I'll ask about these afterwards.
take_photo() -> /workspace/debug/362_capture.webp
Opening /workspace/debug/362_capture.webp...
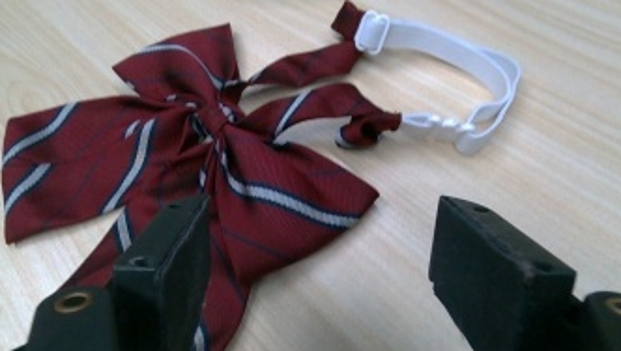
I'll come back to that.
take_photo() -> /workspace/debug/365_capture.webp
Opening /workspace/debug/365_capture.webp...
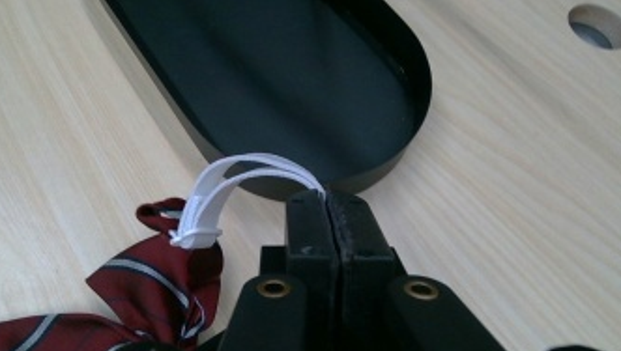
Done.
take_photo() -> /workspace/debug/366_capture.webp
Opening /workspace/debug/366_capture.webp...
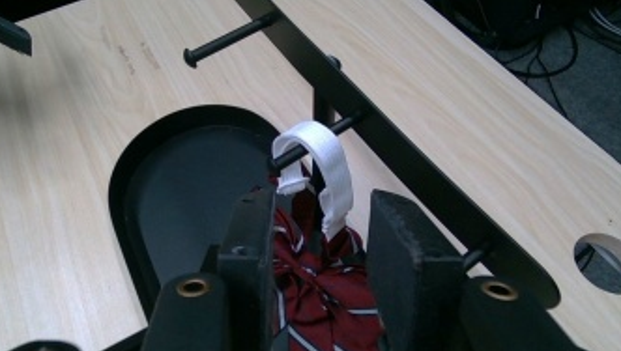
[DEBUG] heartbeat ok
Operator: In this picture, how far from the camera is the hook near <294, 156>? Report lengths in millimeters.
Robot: 151 millimetres
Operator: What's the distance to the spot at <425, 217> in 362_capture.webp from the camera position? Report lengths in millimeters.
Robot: 146 millimetres
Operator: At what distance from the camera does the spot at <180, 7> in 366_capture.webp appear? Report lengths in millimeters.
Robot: 485 millimetres
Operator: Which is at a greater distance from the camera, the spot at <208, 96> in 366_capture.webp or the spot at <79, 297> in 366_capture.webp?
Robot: the spot at <208, 96> in 366_capture.webp
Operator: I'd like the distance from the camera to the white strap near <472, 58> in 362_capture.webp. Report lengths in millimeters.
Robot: 177 millimetres
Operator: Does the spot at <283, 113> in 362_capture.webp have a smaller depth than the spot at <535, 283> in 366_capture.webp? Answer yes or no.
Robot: no
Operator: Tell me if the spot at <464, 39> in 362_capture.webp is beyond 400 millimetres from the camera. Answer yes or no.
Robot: no
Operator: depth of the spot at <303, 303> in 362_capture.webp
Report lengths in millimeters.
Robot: 132 millimetres
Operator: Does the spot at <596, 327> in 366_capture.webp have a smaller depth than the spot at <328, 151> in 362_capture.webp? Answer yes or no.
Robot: no
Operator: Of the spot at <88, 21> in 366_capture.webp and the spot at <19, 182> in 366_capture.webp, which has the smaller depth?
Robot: the spot at <19, 182> in 366_capture.webp
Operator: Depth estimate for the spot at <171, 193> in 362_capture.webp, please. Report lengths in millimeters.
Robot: 151 millimetres
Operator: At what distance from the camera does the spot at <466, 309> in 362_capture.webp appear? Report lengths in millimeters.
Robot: 85 millimetres
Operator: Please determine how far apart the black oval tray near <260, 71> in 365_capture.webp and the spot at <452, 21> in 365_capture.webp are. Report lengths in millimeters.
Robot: 158 millimetres
